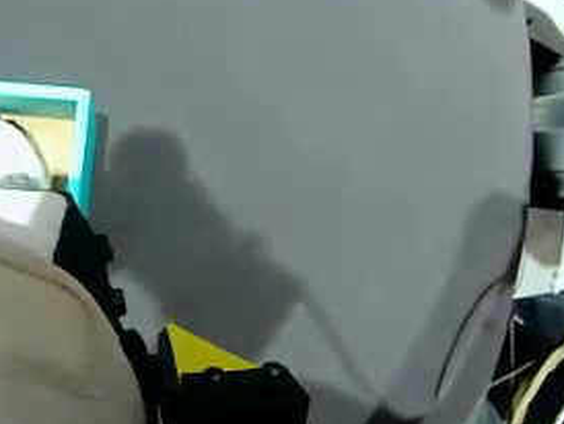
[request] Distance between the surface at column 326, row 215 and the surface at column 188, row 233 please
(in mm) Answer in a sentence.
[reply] The direct distance between the surface at column 326, row 215 and the surface at column 188, row 233 works out to 148 millimetres.
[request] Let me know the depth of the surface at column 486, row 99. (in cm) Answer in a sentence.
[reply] Relative to the camera, the surface at column 486, row 99 sits at a depth of 55.0 centimetres.
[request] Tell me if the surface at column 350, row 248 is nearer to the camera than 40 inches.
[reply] Yep
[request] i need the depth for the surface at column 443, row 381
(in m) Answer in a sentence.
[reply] Along the camera's viewing axis, the surface at column 443, row 381 is 0.573 metres out.
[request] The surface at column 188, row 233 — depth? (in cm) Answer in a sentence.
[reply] The z-distance from the camera to the surface at column 188, row 233 is 41.1 centimetres.
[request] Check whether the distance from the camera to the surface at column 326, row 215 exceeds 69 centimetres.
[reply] Nope
